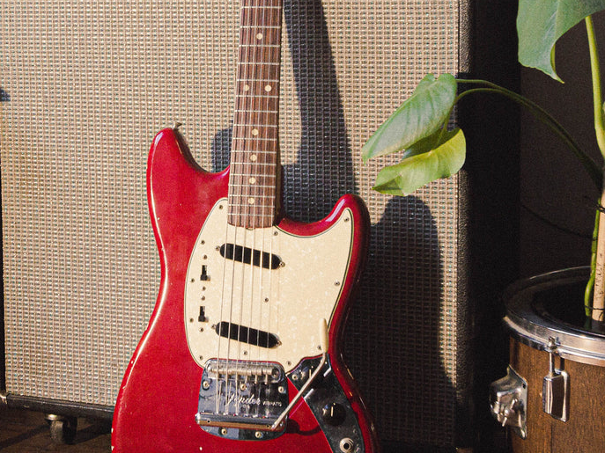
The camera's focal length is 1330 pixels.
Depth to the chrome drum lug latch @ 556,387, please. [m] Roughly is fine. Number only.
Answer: 1.4
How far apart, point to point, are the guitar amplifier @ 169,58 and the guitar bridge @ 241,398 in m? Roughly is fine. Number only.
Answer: 0.4
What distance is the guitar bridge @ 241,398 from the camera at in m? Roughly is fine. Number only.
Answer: 1.5
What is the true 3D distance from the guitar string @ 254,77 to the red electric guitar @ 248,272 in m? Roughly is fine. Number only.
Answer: 0.2
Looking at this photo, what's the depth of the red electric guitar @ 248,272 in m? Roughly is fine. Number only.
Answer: 1.5
